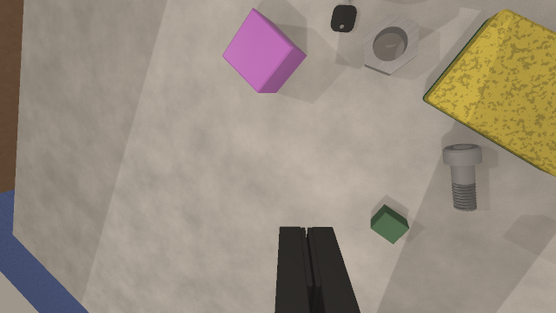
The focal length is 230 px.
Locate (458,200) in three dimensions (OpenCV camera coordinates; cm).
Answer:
(15.0, 3.6, 19.3)

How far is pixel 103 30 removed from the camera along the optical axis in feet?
1.00

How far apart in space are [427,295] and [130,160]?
1.353 ft

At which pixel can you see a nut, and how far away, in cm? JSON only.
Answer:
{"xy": [391, 27], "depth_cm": 17.9}

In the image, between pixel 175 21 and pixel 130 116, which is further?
pixel 130 116

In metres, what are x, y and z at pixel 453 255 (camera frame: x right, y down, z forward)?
(0.166, 0.093, 0.220)

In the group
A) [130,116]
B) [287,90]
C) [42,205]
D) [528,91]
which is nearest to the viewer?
[528,91]

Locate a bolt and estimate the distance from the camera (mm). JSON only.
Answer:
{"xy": [463, 174], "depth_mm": 184}

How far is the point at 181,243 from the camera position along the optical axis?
353mm

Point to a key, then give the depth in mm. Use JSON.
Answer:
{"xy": [343, 17], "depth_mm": 202}

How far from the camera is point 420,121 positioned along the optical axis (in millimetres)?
203

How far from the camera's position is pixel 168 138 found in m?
0.31

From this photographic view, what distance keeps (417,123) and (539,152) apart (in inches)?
3.06

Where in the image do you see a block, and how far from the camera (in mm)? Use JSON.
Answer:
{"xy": [263, 54], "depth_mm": 191}

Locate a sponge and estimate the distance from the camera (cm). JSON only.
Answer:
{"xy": [506, 88], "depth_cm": 16.0}

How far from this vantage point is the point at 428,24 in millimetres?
185

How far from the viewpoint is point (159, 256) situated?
0.38 meters

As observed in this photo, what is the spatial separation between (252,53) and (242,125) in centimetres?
9.0

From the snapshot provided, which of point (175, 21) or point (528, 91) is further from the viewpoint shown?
point (175, 21)

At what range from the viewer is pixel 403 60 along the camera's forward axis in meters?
0.18

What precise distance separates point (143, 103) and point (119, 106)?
0.157 ft

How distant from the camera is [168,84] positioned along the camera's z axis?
0.951 feet
